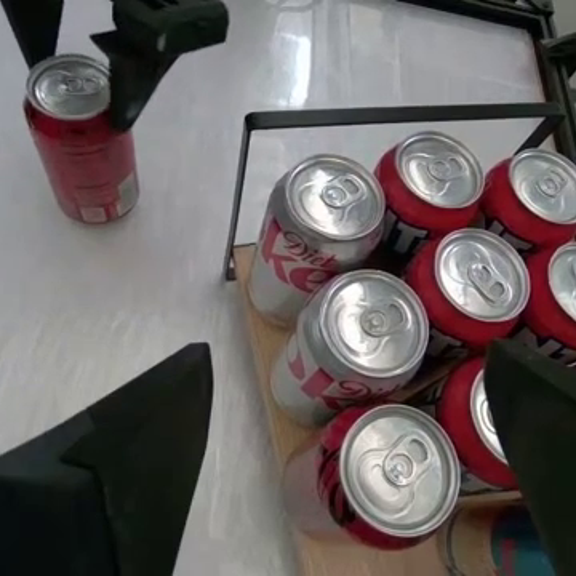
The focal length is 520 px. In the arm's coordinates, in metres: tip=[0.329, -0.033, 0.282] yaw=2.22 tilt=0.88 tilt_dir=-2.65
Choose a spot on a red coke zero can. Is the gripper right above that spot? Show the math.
Red coke zero can: at (536, 197)
Going straight down, the gripper lands at: (237, 517)
Gap right in the image: about 0.149 m
Gap up in the image: about 0.158 m
Image right, in the arm's axes = (cos(yaw), sin(yaw)) = (cos(2.22), sin(2.22)) = (-0.605, 0.797)
Image up, in the arm's axes = (-sin(yaw), cos(yaw)) = (-0.797, -0.605)
Move = gap right * image right + gap up * image up = 0.149 * (-0.605, 0.797) + 0.158 * (-0.797, -0.605) = (-0.216, 0.023) m
Goal = tip + move = (0.329, -0.033) + (-0.216, 0.023) = (0.113, -0.010) m
Length of the move = sqrt((-0.216)^2 + 0.023^2) = 0.217 m
Lined up (within 0.02 m)? 0.217 >= 0.02, so no
